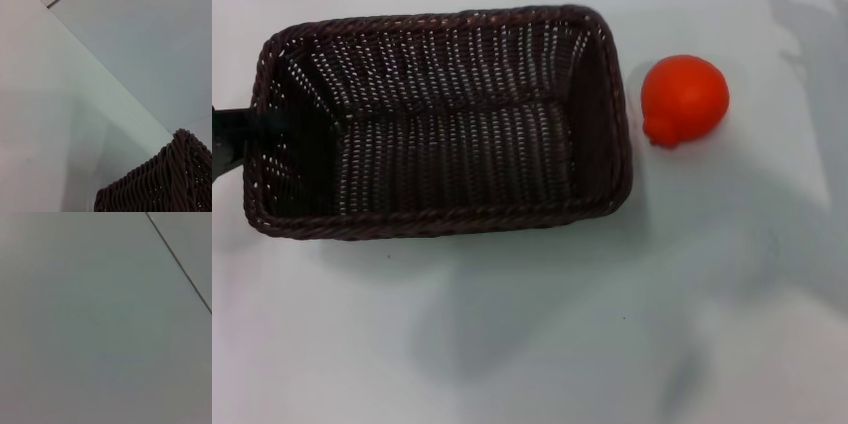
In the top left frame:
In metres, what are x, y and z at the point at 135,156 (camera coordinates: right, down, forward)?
(0.047, 0.080, 0.425)

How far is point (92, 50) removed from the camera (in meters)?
0.437

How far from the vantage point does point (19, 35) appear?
1.027 feet

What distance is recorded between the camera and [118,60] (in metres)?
0.449

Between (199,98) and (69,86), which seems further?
(199,98)

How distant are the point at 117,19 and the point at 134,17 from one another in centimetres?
2.6

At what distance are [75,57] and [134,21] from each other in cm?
10.1

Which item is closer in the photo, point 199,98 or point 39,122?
point 39,122

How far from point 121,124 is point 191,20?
188 mm

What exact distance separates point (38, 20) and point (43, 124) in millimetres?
151

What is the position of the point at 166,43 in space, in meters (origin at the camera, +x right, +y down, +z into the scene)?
(0.094, -0.097, 0.418)

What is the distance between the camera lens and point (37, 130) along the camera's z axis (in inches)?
10.81

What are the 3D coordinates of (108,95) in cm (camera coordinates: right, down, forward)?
(0.5, -1.8, 43.6)

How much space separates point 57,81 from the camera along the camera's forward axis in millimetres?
335

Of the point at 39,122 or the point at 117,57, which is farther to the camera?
the point at 117,57

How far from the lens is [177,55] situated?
0.430 metres

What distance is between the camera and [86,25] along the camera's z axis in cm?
40.2

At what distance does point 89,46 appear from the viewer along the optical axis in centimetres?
43.3

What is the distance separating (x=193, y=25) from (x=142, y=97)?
0.551 feet

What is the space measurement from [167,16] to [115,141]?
0.194 meters

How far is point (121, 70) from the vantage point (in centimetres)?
46.5
